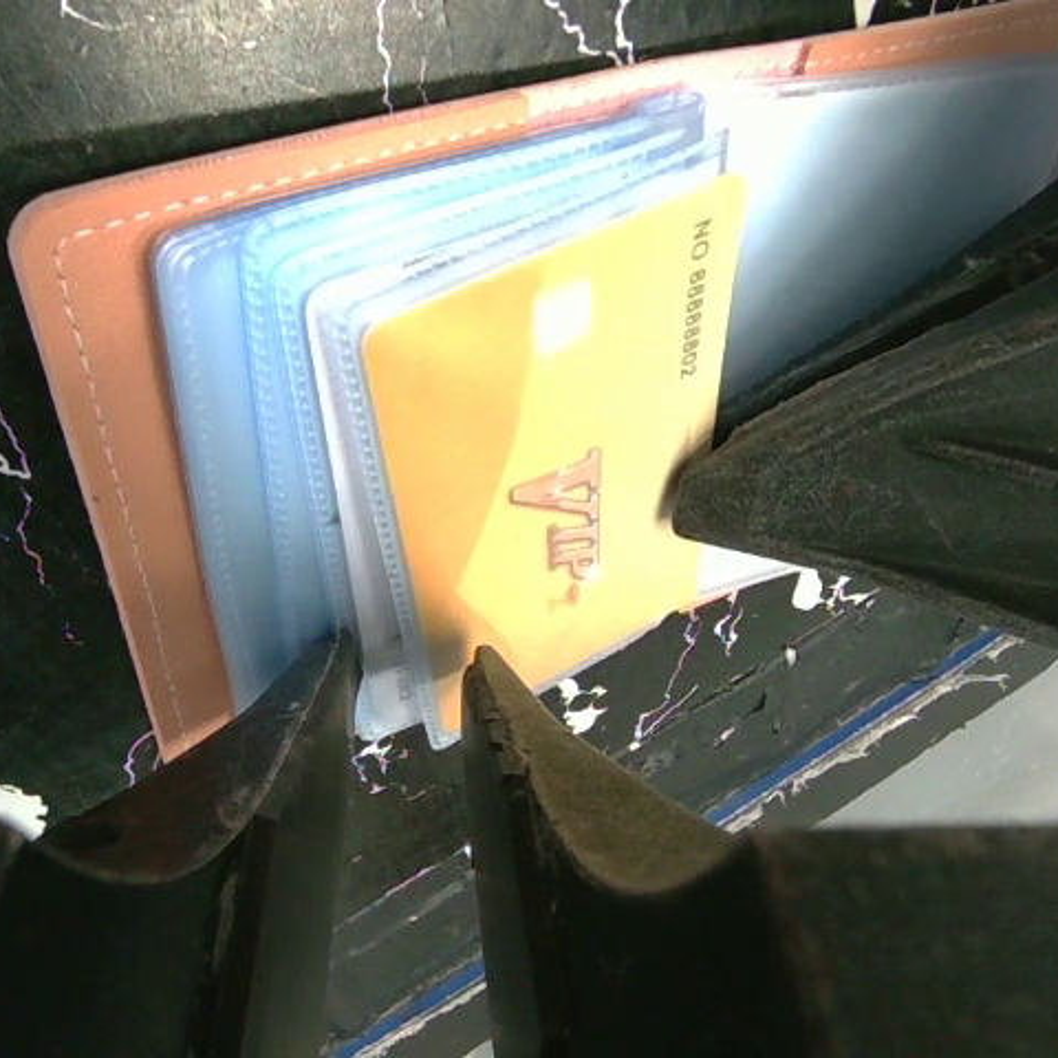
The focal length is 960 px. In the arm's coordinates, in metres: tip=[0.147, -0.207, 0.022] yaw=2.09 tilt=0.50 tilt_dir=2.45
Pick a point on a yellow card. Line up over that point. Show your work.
Yellow card: at (545, 375)
Going straight down, the gripper lands at: (399, 651)
Offset right in the picture ≈ 0.021 m
Offset up in the picture ≈ 0.045 m
Picture right, in the arm's axes = (cos(yaw), sin(yaw)) = (cos(2.09), sin(2.09)) = (-0.496, 0.868)
Picture up, in the arm's axes = (-sin(yaw), cos(yaw)) = (-0.868, -0.496)
Move = offset right * picture right + offset up * picture up = 0.021 * (-0.496, 0.868) + 0.045 * (-0.868, -0.496) = (-0.049, -0.004) m
Goal = tip + move = (0.147, -0.207) + (-0.049, -0.004) = (0.098, -0.211) m
Length of the move = sqrt((-0.049)^2 + (-0.004)^2) = 0.049 m
Lined up before the move (within 0.02 m)? 0.049 >= 0.02, so no
